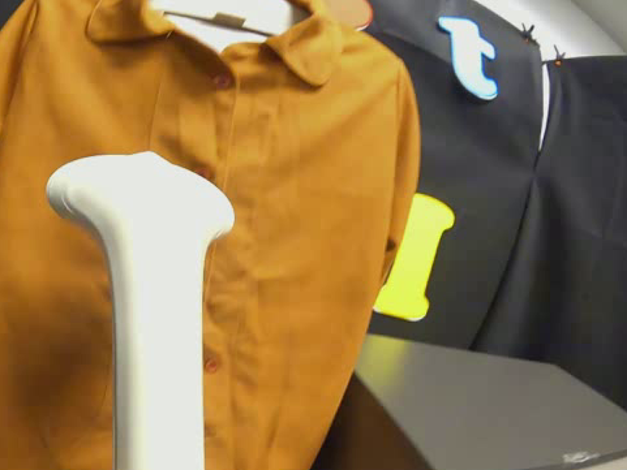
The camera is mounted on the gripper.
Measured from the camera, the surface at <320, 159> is 379 mm away.
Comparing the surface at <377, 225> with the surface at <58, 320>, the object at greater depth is the surface at <377, 225>.
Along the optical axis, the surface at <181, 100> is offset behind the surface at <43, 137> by 45 mm.
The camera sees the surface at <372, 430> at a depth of 323 mm.
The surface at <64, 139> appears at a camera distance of 295 mm.
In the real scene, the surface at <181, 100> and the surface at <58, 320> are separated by 236 mm, point to point.
